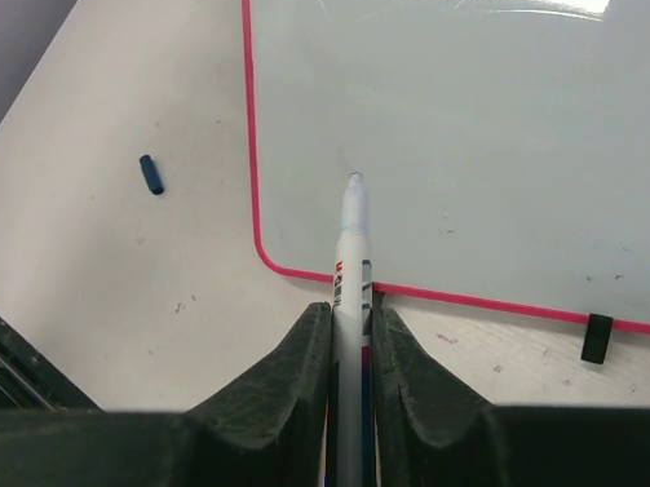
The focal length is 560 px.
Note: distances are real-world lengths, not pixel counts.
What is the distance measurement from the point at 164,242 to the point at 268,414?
1.502 feet

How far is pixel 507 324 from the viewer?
36.6cm

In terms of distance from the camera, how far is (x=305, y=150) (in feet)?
1.266

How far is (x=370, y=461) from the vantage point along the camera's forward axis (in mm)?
105

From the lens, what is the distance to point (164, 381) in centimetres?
46.9

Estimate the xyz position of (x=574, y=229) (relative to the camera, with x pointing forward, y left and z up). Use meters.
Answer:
(0.311, -0.143, 0.008)

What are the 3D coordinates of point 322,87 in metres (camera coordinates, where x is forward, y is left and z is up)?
(0.369, 0.001, 0.102)

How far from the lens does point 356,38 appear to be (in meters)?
0.349

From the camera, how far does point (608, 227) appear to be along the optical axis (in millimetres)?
302

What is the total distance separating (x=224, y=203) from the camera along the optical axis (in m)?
0.497

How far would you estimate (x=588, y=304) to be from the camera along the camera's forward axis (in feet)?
1.041

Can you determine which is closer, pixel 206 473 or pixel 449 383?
pixel 206 473

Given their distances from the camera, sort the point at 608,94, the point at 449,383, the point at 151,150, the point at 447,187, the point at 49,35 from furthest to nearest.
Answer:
the point at 49,35 → the point at 151,150 → the point at 447,187 → the point at 608,94 → the point at 449,383

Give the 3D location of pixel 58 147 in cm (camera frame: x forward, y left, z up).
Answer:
(61.5, 28.2, 10.2)

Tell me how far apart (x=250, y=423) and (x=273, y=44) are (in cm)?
34.5

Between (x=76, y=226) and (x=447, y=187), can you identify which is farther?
(x=76, y=226)

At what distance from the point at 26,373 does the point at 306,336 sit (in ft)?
1.704

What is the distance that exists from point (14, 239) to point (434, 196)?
1.533ft

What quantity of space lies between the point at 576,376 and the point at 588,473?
0.348m

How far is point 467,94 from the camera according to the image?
0.324 metres

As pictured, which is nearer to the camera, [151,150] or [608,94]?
[608,94]

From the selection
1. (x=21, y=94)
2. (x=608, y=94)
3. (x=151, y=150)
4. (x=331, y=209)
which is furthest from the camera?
(x=21, y=94)

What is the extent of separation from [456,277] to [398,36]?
15.2 centimetres
